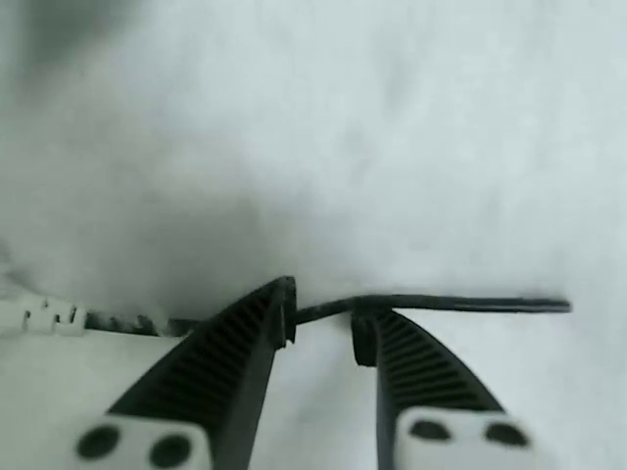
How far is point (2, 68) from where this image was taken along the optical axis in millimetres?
106

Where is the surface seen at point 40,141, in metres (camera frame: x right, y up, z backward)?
(-0.075, 0.025, -0.118)

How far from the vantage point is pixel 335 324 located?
5.38 inches

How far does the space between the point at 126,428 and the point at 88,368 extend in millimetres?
79

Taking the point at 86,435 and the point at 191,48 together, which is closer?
the point at 86,435

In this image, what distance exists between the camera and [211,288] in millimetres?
135

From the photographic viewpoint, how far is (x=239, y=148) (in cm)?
11.7

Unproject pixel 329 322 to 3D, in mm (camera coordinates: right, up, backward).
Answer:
(2, -27, -136)

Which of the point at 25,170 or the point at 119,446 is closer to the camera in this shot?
the point at 119,446

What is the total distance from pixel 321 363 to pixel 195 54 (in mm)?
96

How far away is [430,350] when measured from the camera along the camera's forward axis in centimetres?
10.0

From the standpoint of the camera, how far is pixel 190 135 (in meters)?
0.12

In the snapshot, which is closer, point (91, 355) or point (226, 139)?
point (226, 139)

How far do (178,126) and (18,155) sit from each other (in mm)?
45

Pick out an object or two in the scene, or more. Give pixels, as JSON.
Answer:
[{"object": "black cord", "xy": [460, 305]}]

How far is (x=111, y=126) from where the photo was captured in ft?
0.38

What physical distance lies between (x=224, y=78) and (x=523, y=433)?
0.10 m

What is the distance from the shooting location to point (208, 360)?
9.7cm
